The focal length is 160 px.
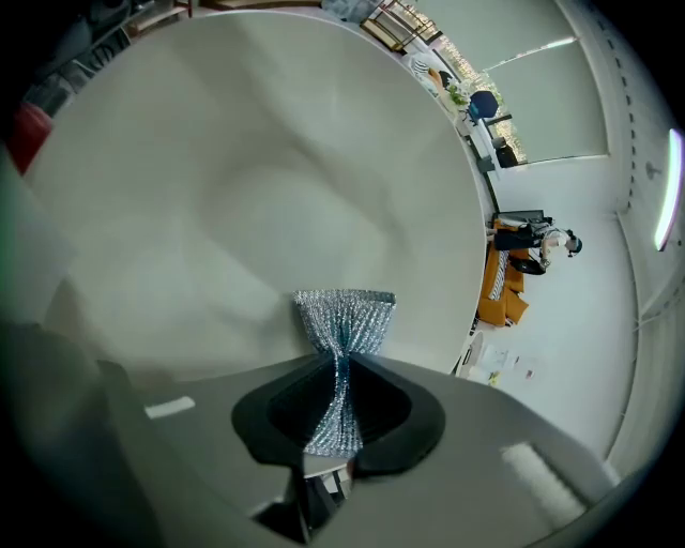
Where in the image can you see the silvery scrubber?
(345, 314)

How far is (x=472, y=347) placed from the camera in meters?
1.244

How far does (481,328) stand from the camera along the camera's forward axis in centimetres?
208.7

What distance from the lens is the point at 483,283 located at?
185.8cm

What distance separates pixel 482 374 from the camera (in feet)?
3.984

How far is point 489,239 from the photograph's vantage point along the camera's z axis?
200.2 cm

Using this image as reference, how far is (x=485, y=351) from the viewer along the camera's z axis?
168.0 centimetres
